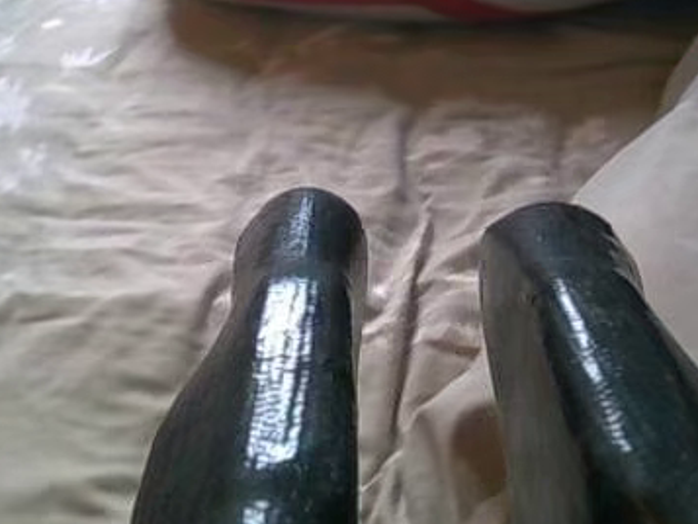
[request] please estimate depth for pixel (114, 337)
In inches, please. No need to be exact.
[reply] 21 in or so.
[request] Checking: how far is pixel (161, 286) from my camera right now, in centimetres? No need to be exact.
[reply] That's 56 cm.
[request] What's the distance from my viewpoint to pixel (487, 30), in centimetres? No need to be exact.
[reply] I'd say 80 cm.
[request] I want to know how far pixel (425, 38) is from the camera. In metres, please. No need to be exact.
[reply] About 0.80 m from the camera.
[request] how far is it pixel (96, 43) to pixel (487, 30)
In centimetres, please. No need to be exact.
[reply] About 41 cm, straight-line.
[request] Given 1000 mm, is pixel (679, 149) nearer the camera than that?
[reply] yes
